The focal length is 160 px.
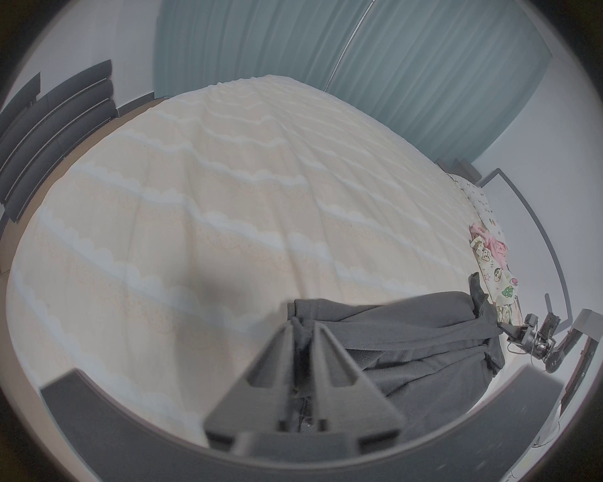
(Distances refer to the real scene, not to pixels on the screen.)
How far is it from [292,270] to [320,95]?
3.024 feet

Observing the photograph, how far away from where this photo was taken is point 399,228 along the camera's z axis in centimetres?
24.2

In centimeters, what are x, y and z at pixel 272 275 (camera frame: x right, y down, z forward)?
(-2.4, 2.8, 13.2)

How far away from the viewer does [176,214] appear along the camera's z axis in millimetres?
124

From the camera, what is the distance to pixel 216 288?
0.362 ft

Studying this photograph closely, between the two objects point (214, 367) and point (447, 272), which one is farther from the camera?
point (447, 272)

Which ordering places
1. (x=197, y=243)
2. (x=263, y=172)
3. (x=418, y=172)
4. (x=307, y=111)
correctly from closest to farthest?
(x=197, y=243), (x=263, y=172), (x=307, y=111), (x=418, y=172)

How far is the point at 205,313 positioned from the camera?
98mm

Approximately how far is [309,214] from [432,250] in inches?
10.06

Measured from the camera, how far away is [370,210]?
0.23 metres

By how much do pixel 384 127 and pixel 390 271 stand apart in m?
1.05

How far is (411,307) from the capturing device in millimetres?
158

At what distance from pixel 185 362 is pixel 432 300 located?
271 mm

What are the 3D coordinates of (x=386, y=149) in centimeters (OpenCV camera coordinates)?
(29.7, -31.7, 48.0)

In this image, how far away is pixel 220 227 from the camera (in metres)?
0.14

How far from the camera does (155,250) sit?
0.338 ft

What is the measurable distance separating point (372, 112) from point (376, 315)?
5.197 feet

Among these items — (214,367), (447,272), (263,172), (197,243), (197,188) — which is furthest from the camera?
(447,272)

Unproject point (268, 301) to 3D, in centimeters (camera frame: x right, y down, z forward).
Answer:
(-2.5, 4.6, 12.0)

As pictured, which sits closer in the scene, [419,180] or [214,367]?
[214,367]

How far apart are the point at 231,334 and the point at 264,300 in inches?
1.38

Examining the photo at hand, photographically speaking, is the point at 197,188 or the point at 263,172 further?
the point at 263,172

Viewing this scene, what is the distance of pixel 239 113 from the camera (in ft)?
0.88
